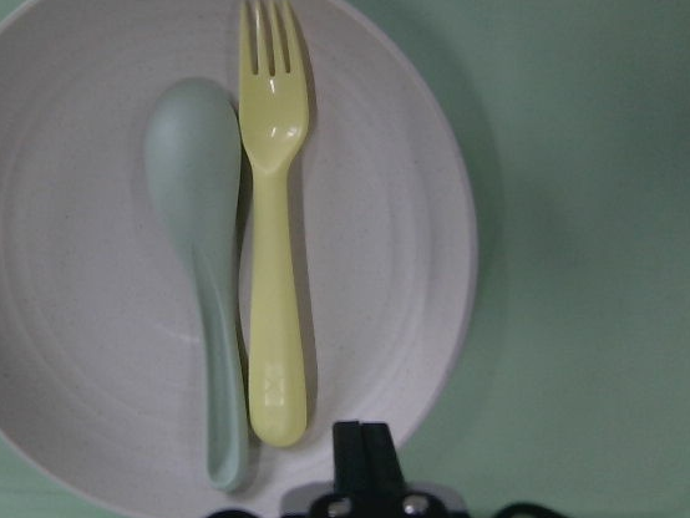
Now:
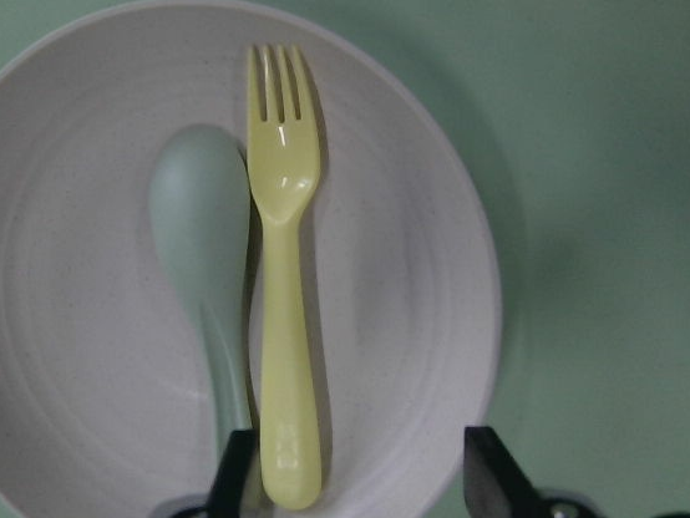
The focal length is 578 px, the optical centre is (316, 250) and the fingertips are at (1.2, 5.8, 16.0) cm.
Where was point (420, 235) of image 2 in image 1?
[403, 185]
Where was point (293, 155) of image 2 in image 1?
[282, 106]
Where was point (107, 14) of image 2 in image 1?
out of view
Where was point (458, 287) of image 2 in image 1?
[438, 233]
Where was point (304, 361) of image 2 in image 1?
[291, 303]
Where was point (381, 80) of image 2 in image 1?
[367, 32]
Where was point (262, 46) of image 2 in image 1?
[254, 1]
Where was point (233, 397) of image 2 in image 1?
[223, 340]
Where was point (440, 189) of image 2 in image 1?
[422, 140]
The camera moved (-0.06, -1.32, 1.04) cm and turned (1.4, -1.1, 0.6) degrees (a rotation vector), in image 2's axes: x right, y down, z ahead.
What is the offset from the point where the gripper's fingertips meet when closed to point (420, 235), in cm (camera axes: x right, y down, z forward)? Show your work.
Match in image 1: (403, 185)
Lens distortion: small
Without the rotation = (403, 185) rotated by (-1.4, 1.1, -0.6) degrees = (414, 198)
Parallax in y = 198 - 235 = -37 px
Pixels from centre = 198 - 250 = -52 px
Depth = (focal length × move down - pixels from centre × move ahead) / parallax = (578 × (-1.32) - (-52) × 1.04) / (-37) = (-762.96 - (-54.08)) / (-37) = -708.88 / (-37) = 19.2 cm
Right of the camera = (x - centre x) × depth / focal length = (420 - 316) × 19.2 / 578 = 3.5 cm
Down from the camera = (y - centre y) × depth / focal length = (235 - 250) × 19.2 / 578 = -0.5 cm
From the fingertips = (right, down, depth) - fingertips = (3.5, -0.5, 19.2) - (1.2, 5.8, 16.0) = (2.3, -6.3, 3.2) cm
If I closed now, would that point be between the fingertips? no
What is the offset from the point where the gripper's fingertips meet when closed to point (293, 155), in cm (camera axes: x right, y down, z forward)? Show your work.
Match in image 1: (282, 106)
Lens distortion: small
Without the rotation = (282, 106) rotated by (-1.4, 1.1, -0.6) degrees = (292, 121)
Parallax in y = 121 - 155 = -34 px
Pixels from centre = 121 - 250 = -129 px
Depth = (focal length × move down - pixels from centre × move ahead) / parallax = (578 × (-1.32) - (-129) × 1.04) / (-34) = (-762.96 - (-134.16)) / (-34) = -628.8 / (-34) = 18.5 cm
Right of the camera = (x - centre x) × depth / focal length = (293 - 316) × 18.5 / 578 = -0.7 cm
Down from the camera = (y - centre y) × depth / focal length = (155 - 250) × 18.5 / 578 = -3.0 cm
From the fingertips = (right, down, depth) - fingertips = (-0.7, -3.0, 18.5) - (1.2, 5.8, 16.0) = (-1.9, -8.8, 2.5) cm
If I closed now, would that point be between the fingertips? no
